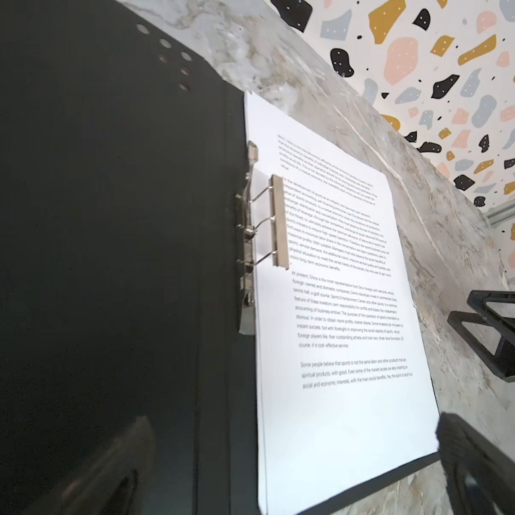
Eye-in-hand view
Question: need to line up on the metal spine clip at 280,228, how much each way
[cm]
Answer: left 0.8 and up 2.2

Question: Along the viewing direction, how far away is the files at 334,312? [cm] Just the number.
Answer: 23.9

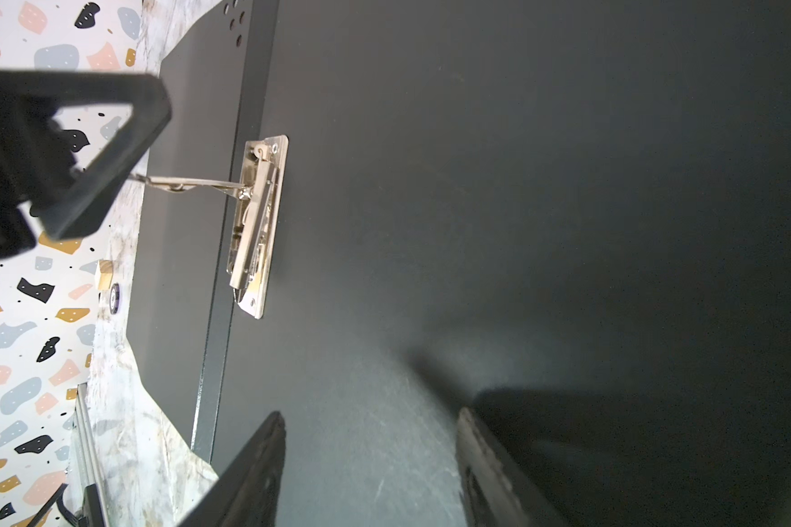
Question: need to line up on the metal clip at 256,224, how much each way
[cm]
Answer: left 6.5 and up 2.1

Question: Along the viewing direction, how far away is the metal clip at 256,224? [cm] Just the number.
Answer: 17.8

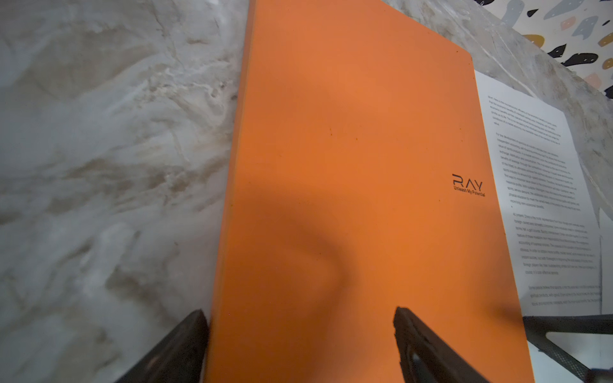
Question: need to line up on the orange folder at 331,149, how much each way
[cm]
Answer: right 2.0 and up 5.5

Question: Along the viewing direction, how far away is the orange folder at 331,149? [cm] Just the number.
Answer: 13.2

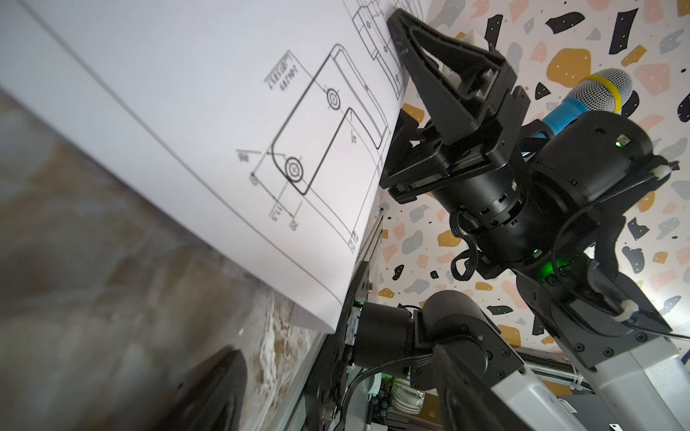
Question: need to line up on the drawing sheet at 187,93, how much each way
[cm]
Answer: left 3.4 and up 8.8

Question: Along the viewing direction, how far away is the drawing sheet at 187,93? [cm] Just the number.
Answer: 5.5

